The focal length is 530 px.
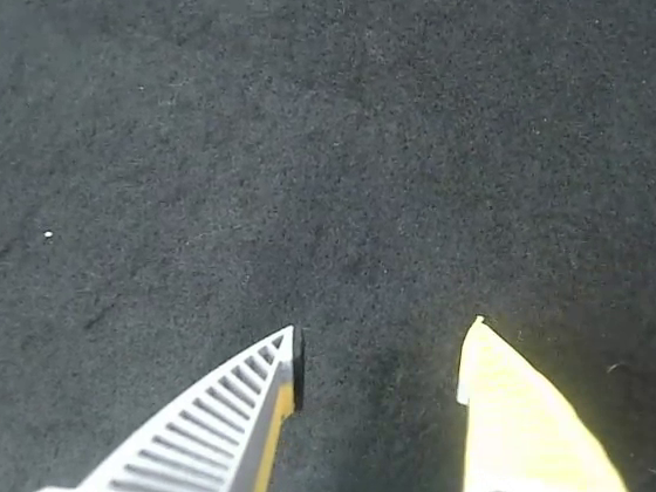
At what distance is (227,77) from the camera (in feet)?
0.651

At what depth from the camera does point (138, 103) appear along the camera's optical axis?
196 millimetres

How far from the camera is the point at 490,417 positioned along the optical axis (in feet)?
0.314

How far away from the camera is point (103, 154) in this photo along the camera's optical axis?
0.189 meters

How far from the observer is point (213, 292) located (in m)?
0.173

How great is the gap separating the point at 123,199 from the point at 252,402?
0.110 meters

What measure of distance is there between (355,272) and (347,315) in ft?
0.048

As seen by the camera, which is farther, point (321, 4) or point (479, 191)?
point (321, 4)

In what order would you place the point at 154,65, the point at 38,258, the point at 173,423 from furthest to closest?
the point at 154,65 > the point at 38,258 > the point at 173,423

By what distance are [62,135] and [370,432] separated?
0.148m

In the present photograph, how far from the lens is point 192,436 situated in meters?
0.092

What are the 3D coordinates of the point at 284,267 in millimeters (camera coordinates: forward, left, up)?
(175, 14, -7)

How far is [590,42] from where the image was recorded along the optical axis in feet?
0.666

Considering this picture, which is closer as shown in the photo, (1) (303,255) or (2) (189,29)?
(1) (303,255)

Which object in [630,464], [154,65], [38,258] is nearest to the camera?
[630,464]

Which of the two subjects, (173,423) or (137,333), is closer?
(173,423)

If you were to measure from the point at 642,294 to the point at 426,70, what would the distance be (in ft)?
0.349

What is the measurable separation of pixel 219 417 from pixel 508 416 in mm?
52

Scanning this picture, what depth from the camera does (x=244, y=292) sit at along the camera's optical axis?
0.173m

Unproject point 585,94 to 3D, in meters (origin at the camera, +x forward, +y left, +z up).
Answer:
(0.196, -0.094, 0.055)

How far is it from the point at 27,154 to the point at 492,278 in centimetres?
16.7

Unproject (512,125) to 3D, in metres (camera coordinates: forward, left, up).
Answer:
(0.192, -0.066, 0.043)

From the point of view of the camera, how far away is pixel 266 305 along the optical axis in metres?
0.171
